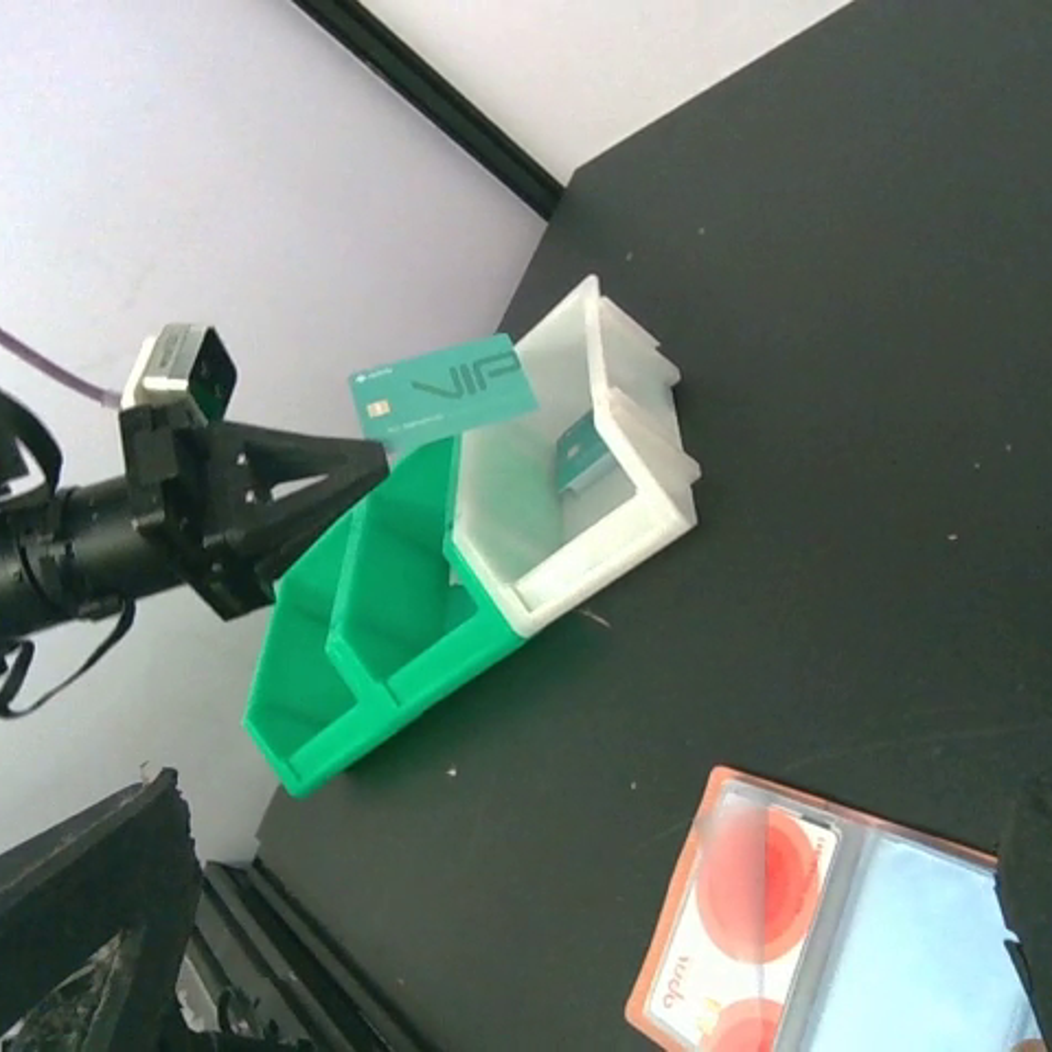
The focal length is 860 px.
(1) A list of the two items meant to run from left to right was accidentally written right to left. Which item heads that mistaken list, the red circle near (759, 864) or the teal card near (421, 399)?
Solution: the red circle
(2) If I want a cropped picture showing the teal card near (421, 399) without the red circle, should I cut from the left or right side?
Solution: right
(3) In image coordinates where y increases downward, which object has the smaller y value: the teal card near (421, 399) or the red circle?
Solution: the teal card
